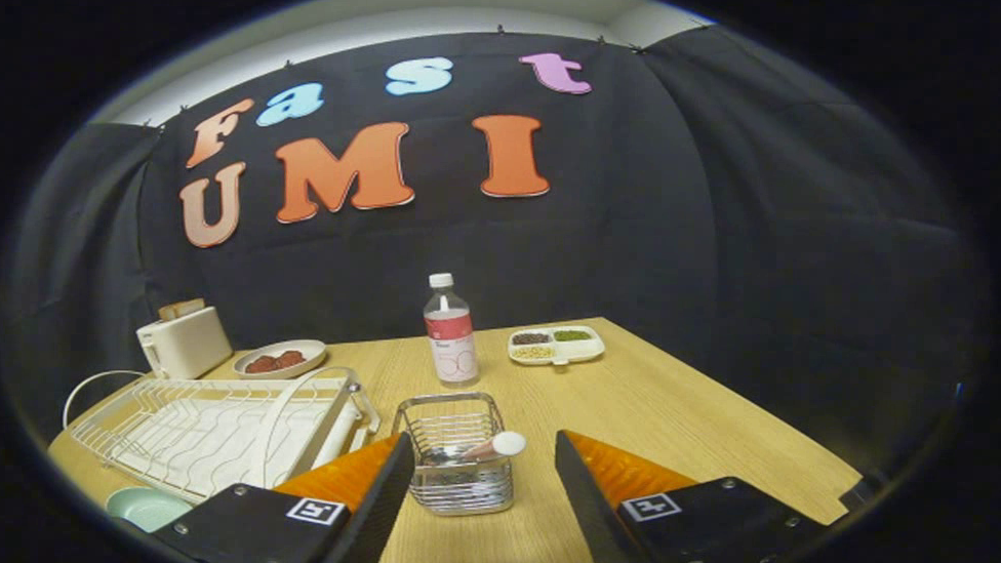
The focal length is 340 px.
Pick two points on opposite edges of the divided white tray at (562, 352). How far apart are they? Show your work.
Physical size ~ 15.9 cm
Opposite edges: (508, 345), (604, 345)
Size in the image = 604 - 508 = 96 px
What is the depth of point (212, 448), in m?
0.285
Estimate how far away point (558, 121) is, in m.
0.633
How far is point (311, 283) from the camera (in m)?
0.723
